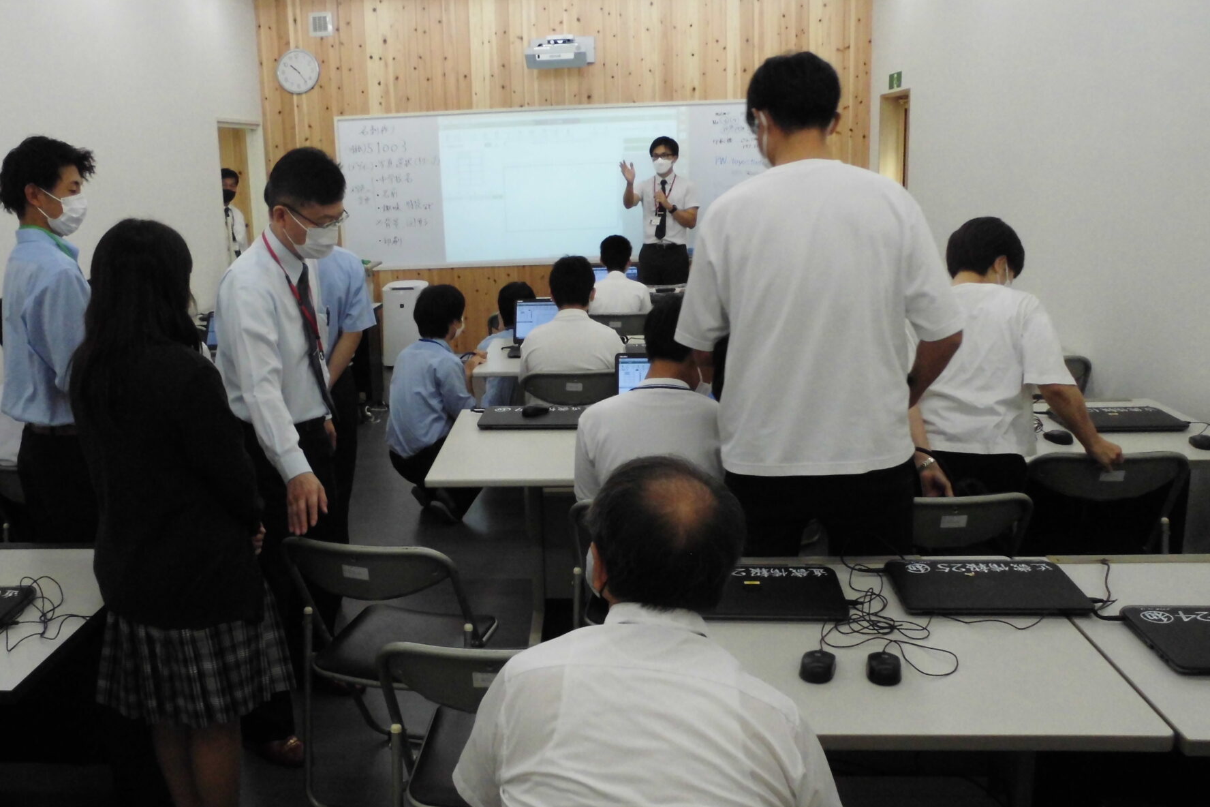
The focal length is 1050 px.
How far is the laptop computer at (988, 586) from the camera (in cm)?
222.6
